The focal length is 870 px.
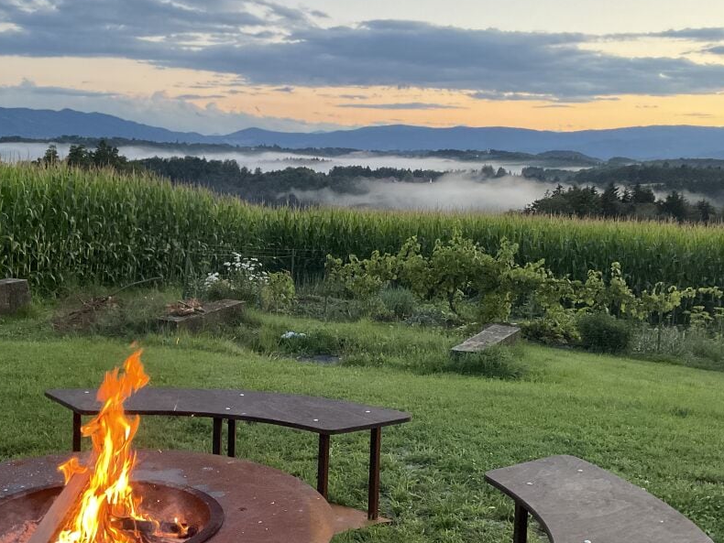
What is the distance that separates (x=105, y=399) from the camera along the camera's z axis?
3788mm

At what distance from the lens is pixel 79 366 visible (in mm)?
7940

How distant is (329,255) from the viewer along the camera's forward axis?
625 inches

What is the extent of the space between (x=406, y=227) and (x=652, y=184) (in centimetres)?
2365

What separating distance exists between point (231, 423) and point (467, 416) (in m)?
2.49

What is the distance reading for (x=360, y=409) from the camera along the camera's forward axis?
15.7ft

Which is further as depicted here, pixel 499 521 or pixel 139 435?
pixel 139 435

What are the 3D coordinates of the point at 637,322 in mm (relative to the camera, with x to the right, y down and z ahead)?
(4047, 760, 13078)

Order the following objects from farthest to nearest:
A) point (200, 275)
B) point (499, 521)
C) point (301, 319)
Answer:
point (200, 275) → point (301, 319) → point (499, 521)

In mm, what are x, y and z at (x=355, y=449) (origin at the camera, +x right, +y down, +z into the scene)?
(-48, 1205, 5892)

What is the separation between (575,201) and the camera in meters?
31.0

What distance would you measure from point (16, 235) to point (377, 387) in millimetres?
7246

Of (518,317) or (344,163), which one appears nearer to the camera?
(518,317)

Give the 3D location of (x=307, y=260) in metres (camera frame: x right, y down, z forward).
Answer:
(-1.09, -0.22, 17.31)

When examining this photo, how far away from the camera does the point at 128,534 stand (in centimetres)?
327

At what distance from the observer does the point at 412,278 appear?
12.7 meters

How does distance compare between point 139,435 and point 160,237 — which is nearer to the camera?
point 139,435

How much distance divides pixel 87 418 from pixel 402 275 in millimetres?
7743

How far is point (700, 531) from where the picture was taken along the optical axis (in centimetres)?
330

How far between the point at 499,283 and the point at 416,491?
23.2ft

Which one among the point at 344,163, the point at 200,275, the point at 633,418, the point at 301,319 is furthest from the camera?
the point at 344,163

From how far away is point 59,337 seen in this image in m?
9.76

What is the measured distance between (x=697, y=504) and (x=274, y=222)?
13203mm
